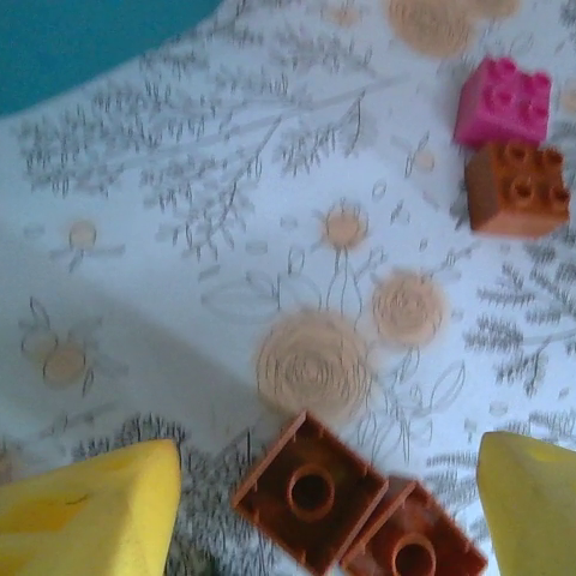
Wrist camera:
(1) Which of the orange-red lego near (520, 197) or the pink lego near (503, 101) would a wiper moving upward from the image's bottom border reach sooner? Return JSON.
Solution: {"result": "the orange-red lego"}
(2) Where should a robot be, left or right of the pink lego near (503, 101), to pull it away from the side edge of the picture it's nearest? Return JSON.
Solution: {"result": "left"}
